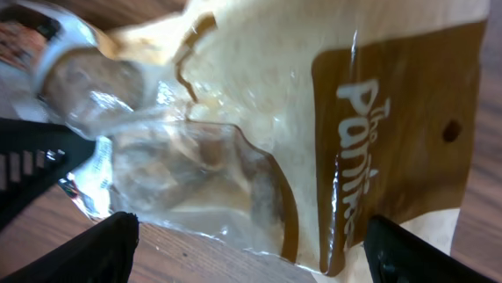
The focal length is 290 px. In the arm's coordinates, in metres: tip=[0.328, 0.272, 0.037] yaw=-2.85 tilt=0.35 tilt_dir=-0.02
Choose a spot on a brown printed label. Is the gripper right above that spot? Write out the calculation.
Brown printed label: pixel (396, 85)
Where the gripper would land: (272, 189)
Gap right in the picture ≈ 0.041 m
Gap up in the picture ≈ 0.044 m
Picture right, in the arm's axes = (cos(yaw), sin(yaw)) = (cos(-2.85), sin(-2.85)) = (-0.958, -0.287)
Picture up, in the arm's axes = (-sin(yaw), cos(yaw)) = (0.287, -0.958)
Move = gap right * picture right + gap up * picture up = 0.041 * (-0.958, -0.287) + 0.044 * (0.287, -0.958) = (-0.027, -0.054) m
Goal = tip + move = (0.328, 0.272) + (-0.027, -0.054) = (0.301, 0.218) m
Distance to move = sqrt((-0.027)^2 + (-0.054)^2) = 0.060 m
Lined up (within 0.02 m)? 0.060 >= 0.02, so no
